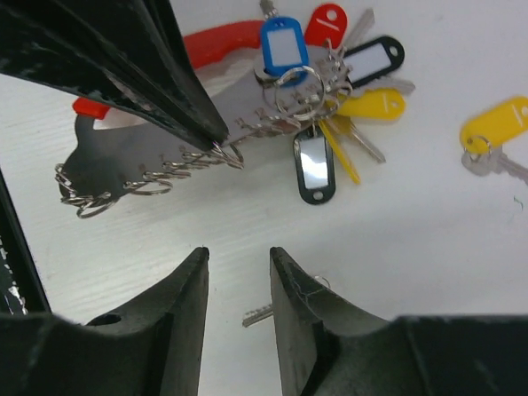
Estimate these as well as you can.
[request] For the red tag at (327, 24) to stay on its side of the gripper but get farther away, must it move left or right in the camera's view? Answer in JSON.
[reply] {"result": "right"}
[request] If this photo were cropped to just its left half, would most of the yellow-tagged key at (499, 124) survive the crop? Answer in JSON.
[reply] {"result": "no"}
[request] Treating the image as a 2D array with row 0 at the bottom, is the red handle at (207, 46) in a lower-numbered row than the yellow-tagged key at (499, 124)? Answer in JSON.
[reply] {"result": "no"}
[request] If x runs from the photo's left edge rightward, is the red tag at (327, 24)'s x minus the red handle at (207, 46)'s x negative? Answer in JSON.
[reply] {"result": "no"}
[request] With the camera looking straight north, which compass direction, east or west, leads from the yellow-tagged key at (499, 124) toward the red handle at (207, 46)? Answer in JSON.
[reply] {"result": "west"}
[request] In OpenGL-style texture coordinates with v = 0 at the bottom of the image, which has the smaller v, the yellow-tagged key at (499, 124) or the red tag at (327, 24)? Answer in JSON.
[reply] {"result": "the yellow-tagged key"}
